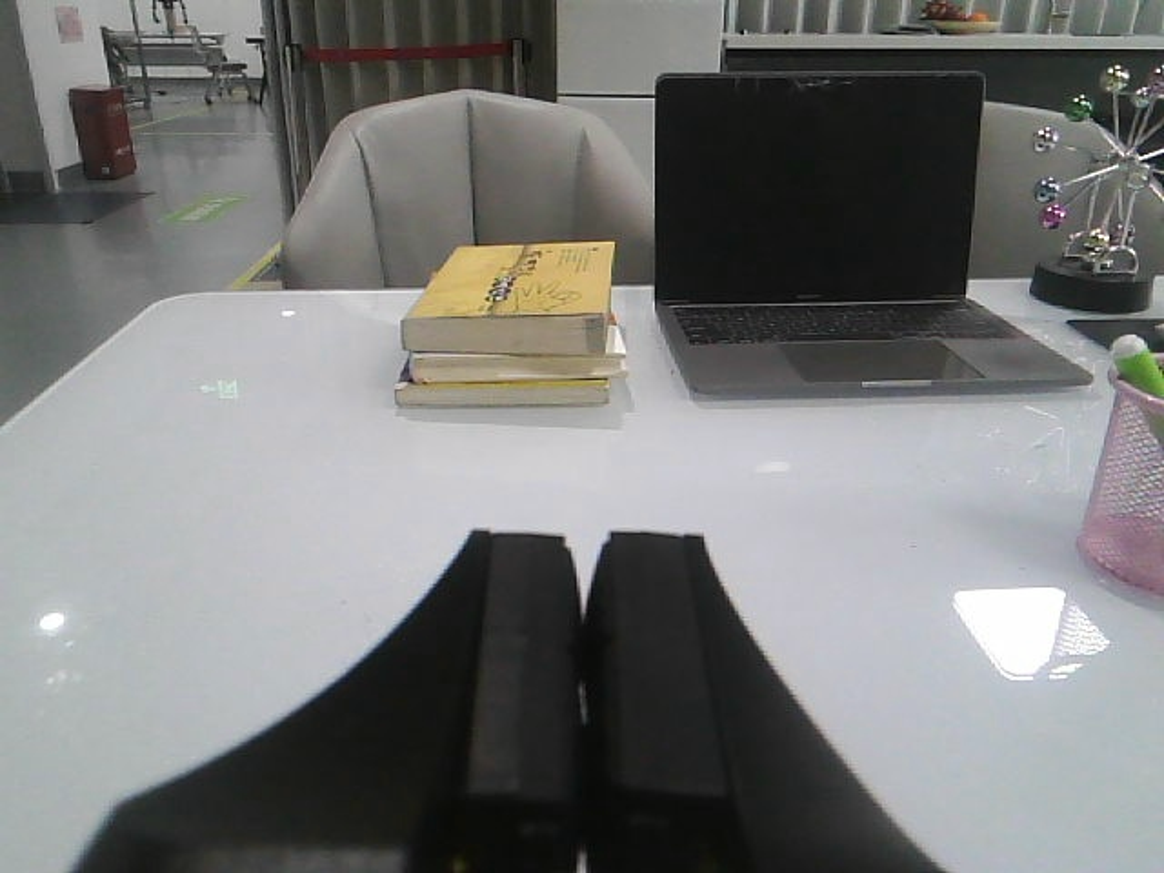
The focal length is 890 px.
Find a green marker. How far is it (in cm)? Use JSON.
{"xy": [1137, 364], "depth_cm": 42.1}
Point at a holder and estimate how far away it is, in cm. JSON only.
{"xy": [1121, 541], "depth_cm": 43.6}
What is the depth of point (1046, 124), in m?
1.10
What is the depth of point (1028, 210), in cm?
110.0
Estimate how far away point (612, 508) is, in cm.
50.9
